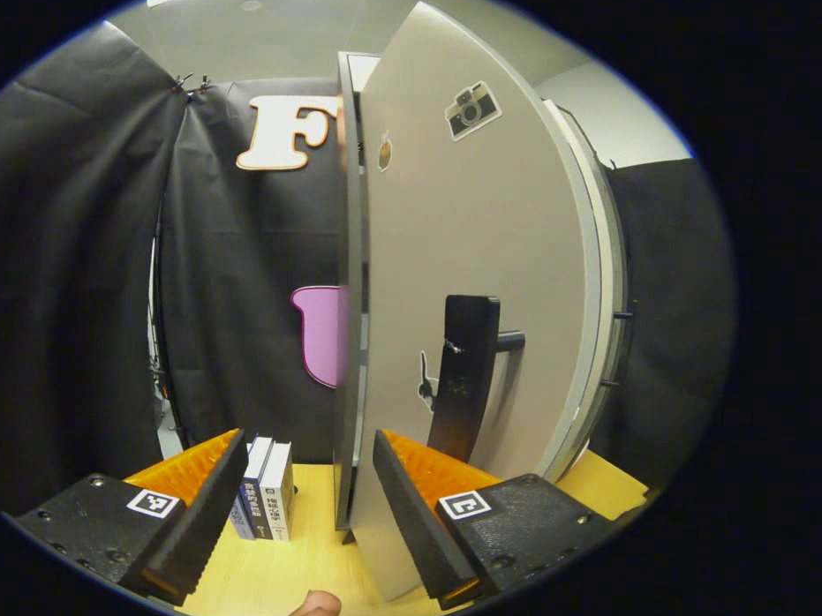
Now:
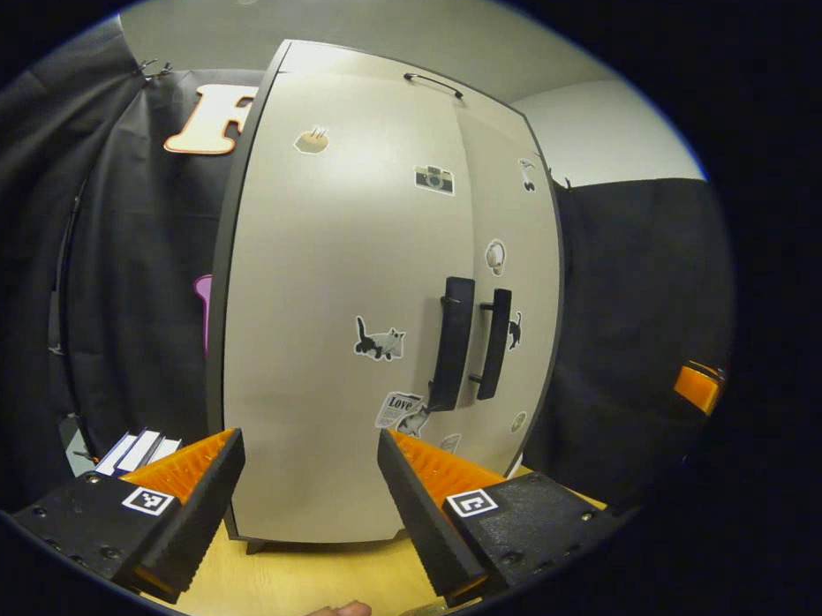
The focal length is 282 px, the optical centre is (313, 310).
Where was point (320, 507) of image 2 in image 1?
hidden
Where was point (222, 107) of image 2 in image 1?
[283, 119]
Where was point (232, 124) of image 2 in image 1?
[299, 137]
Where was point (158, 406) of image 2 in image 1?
[259, 414]
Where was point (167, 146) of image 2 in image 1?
[239, 163]
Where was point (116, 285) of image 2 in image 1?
[212, 303]
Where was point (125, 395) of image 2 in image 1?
[227, 406]
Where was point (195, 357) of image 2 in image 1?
[296, 365]
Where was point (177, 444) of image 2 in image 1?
[286, 447]
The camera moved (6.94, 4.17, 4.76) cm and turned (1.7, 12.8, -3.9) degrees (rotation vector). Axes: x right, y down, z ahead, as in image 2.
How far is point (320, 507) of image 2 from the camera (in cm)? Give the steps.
Same point in image 1: hidden, so can't triangulate
Depth ≈ 28.9 cm
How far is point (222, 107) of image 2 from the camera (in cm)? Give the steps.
Same point in image 1: (283, 119)
Lens distortion: too large to triangulate
Depth ≈ 52.6 cm
